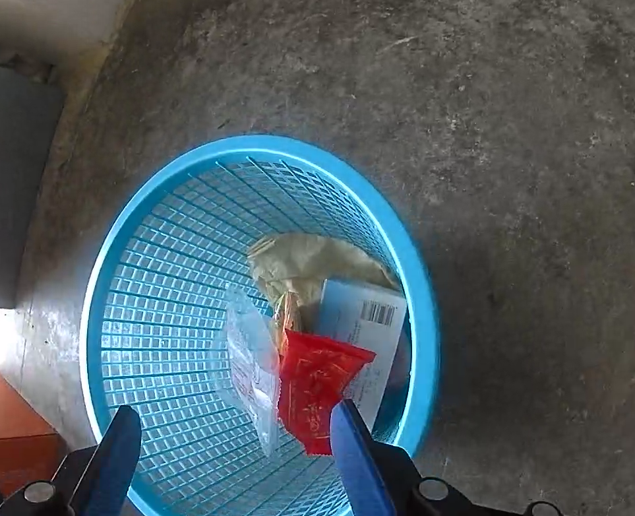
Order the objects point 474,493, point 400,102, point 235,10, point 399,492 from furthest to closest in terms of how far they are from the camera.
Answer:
point 235,10 → point 400,102 → point 474,493 → point 399,492

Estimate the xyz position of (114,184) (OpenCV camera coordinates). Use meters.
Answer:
(-0.340, -0.136, 0.628)

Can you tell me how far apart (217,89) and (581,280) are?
0.52 meters

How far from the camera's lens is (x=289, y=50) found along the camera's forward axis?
1.671 feet

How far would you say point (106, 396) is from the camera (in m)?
0.26

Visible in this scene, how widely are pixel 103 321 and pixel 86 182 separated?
524 mm

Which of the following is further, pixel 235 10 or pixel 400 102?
pixel 235 10

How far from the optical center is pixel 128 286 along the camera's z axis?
11.37 inches

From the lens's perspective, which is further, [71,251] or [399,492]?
[71,251]

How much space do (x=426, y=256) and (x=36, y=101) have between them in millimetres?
896

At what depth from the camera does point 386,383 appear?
31.0cm

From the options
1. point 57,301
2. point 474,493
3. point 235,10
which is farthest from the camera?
point 57,301

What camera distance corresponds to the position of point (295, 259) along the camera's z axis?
34.5 centimetres

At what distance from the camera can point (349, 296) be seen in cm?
32.5

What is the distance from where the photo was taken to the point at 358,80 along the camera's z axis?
17.82 inches

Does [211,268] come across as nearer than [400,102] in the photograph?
Yes

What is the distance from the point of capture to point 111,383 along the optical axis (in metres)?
0.27

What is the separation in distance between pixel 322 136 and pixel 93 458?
16.99 inches

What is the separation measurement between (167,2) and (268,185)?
696mm

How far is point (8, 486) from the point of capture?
1.616 ft

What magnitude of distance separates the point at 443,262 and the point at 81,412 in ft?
1.99

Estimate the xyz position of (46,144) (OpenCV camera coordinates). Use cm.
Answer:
(-61.3, -29.2, 77.4)

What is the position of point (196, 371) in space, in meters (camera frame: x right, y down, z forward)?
(-0.107, 0.101, 0.341)
